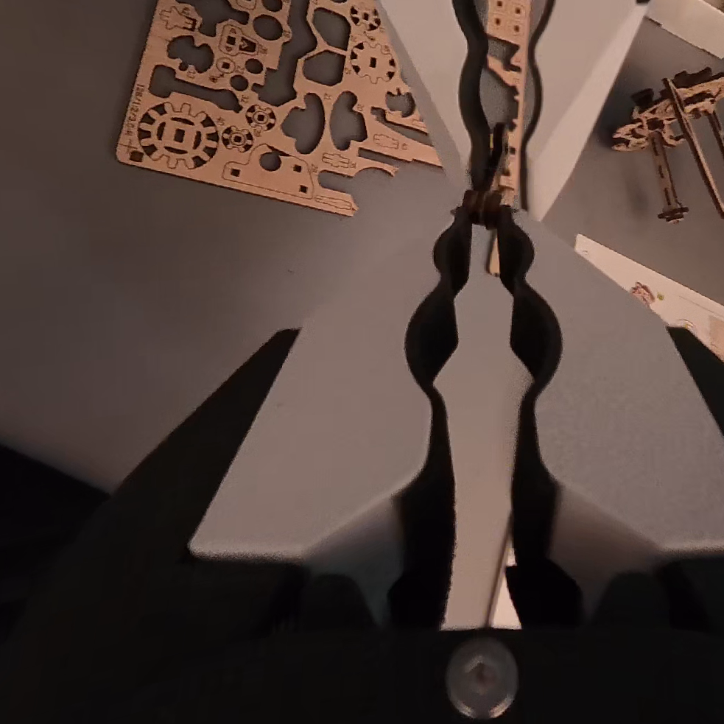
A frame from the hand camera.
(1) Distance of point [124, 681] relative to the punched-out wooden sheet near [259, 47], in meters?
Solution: roughly 0.273m
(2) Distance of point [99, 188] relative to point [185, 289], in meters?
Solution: roughly 0.052m
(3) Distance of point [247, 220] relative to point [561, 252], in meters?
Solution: roughly 0.191m
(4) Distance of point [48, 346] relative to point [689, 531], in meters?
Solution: roughly 0.241m
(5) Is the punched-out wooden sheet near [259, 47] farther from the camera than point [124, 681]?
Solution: yes
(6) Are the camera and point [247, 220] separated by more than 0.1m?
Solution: yes
